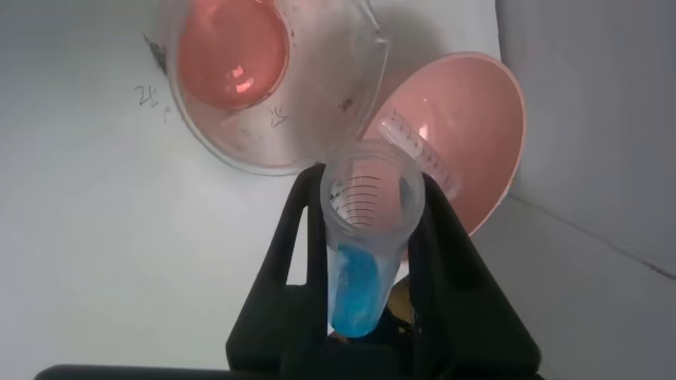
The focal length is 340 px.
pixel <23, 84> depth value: 16.9 cm
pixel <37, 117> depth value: 17.7 cm
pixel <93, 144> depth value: 19.4 cm
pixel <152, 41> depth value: 18.6 cm
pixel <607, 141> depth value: 27.3 cm
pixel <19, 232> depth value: 19.5 cm
